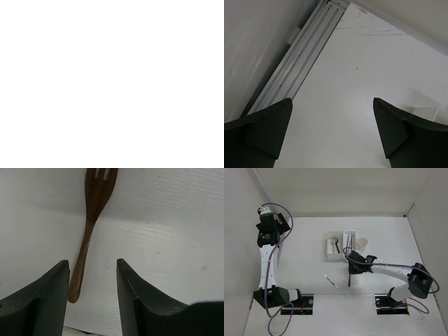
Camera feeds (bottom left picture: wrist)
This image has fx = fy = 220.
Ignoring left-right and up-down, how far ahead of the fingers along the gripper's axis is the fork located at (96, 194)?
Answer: 5.6 centimetres from the fingertips.
